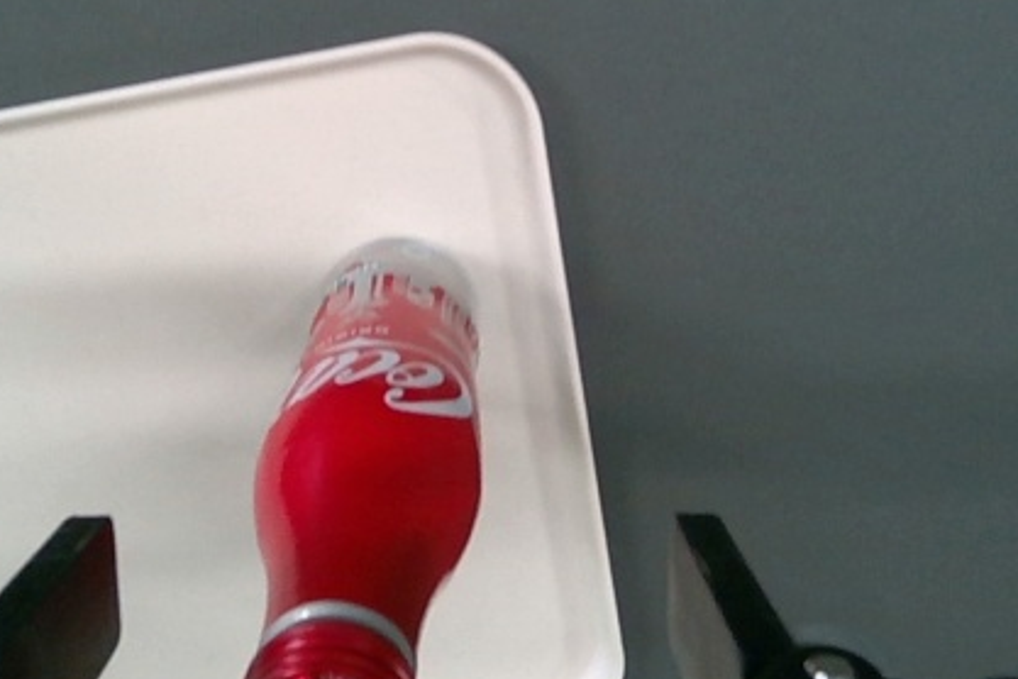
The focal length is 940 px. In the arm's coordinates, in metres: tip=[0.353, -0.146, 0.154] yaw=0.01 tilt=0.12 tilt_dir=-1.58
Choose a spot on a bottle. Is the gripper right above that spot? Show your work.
Bottle: at (369, 457)
Spot straight below the gripper: (393, 449)
Offset right in the picture ≈ -0.004 m
Offset up in the picture ≈ 0.000 m
Picture right, in the arm's axes = (cos(yaw), sin(yaw)) = (cos(0.01), sin(0.01)) = (1.000, 0.010)
Picture up, in the arm's axes = (-sin(yaw), cos(yaw)) = (-0.010, 1.000)
Move = offset right × picture right + offset up × picture up = -0.004 × (1.000, 0.010) + 0.000 × (-0.010, 1.000) = (-0.004, 0.000) m
Goal = tip + move = (0.353, -0.146) + (-0.004, 0.000) = (0.349, -0.146) m
Distance to move = √((-0.004)² + 0.000²) = 0.004 m
Lined up (within 0.02 m)? 0.004 < 0.02, so yes
